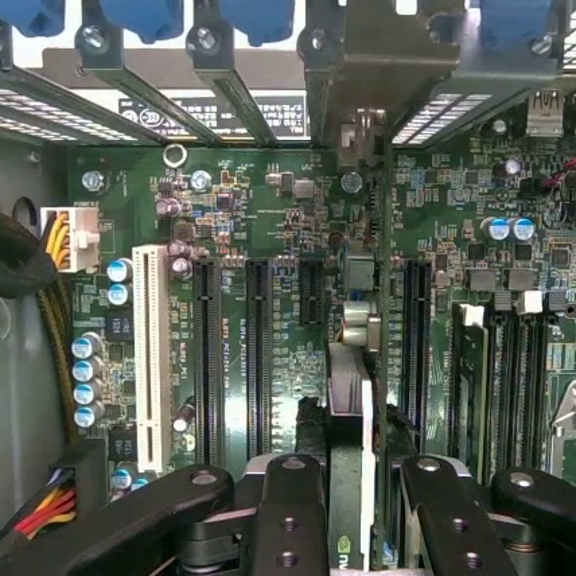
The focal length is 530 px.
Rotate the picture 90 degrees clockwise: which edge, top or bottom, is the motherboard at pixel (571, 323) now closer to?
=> bottom
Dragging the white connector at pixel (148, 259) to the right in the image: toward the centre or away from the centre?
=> toward the centre
